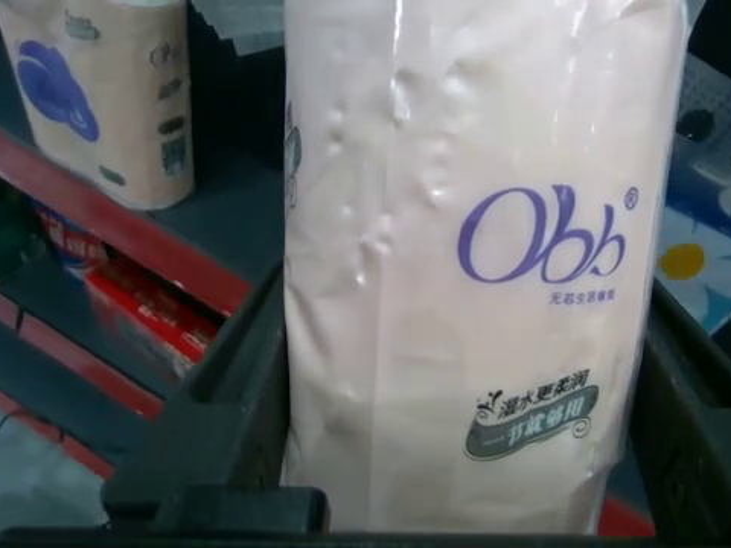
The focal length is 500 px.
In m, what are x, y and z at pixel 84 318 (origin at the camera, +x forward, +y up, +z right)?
(0.845, -0.073, -0.453)

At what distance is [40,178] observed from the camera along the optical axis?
19.73 inches

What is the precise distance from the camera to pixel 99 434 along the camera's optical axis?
1.10m

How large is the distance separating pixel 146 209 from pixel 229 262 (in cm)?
9.5

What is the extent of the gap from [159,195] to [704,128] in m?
0.43

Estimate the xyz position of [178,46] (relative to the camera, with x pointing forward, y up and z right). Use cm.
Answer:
(38.8, 17.3, -14.0)

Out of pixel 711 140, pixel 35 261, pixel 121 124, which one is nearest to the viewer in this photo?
pixel 711 140

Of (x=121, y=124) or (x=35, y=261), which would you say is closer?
(x=121, y=124)

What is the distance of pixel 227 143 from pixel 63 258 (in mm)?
497

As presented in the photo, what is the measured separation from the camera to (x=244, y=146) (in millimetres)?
533

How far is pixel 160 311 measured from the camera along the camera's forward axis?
29.46 inches

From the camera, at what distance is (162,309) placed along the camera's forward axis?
0.75 m

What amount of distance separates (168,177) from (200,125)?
9.3 cm

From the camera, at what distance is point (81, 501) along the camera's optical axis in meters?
1.10

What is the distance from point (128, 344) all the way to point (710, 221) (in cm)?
78.7

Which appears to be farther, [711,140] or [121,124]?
[121,124]

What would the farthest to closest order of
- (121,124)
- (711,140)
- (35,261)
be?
(35,261) > (121,124) > (711,140)

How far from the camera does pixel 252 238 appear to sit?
1.555 feet

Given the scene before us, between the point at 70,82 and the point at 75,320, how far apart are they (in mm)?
542

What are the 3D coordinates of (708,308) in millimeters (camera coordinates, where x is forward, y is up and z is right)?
(291, -21, 214)

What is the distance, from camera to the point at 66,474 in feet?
3.71

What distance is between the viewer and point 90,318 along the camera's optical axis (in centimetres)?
84.7
